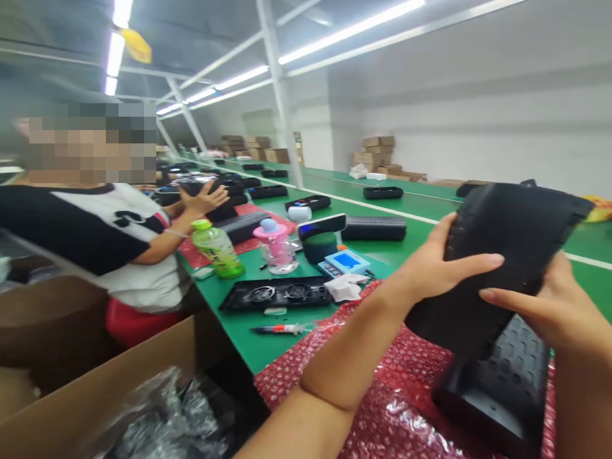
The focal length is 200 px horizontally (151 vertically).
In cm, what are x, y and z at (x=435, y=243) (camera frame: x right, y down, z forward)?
(14.1, 2.0, 19.5)

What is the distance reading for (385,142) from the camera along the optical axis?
134.68 inches

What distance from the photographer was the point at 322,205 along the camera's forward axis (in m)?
1.059

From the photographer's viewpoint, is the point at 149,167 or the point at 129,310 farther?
the point at 129,310

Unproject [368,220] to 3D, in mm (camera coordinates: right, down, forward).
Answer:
(212, -40, 662)

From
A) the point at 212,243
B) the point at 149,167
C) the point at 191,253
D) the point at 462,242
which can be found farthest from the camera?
the point at 191,253

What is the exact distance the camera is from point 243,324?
42.9 cm

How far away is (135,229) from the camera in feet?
2.270

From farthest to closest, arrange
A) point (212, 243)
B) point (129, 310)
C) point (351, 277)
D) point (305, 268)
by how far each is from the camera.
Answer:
point (129, 310), point (305, 268), point (212, 243), point (351, 277)

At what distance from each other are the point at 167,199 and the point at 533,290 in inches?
60.30

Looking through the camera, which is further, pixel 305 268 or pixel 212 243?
pixel 305 268

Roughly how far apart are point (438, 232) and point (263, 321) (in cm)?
40.2

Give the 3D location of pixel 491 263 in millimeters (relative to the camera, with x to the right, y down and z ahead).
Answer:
(159, 39, 142)

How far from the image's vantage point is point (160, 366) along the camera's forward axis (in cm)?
64.1

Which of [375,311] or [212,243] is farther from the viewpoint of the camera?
[212,243]

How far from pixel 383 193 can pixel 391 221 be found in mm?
567

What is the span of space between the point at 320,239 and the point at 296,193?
0.914m

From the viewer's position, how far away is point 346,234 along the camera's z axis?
71.3 centimetres

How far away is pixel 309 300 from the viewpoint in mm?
451

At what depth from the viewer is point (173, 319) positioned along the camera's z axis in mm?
850

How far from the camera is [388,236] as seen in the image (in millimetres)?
724

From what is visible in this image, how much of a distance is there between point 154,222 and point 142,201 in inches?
4.37

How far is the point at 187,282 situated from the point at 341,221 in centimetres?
63.7
